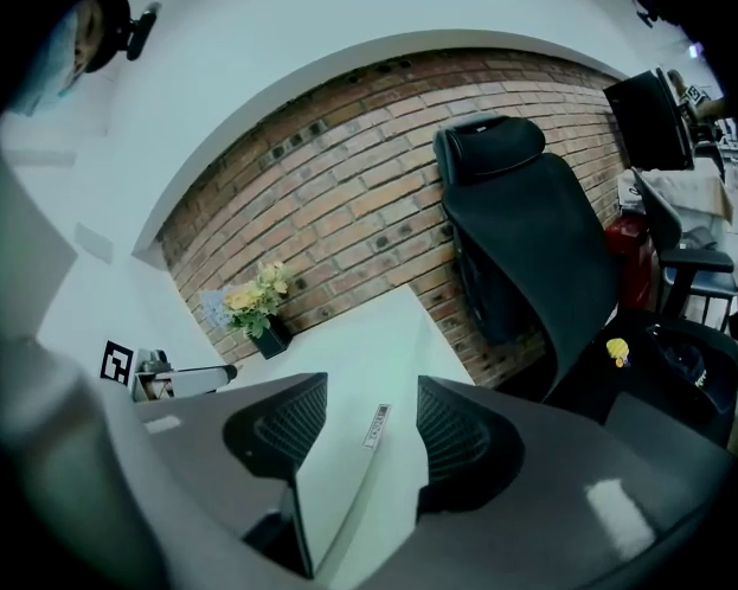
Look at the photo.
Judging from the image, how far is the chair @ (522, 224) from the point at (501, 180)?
0.124 m
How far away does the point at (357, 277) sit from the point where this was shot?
0.536 m
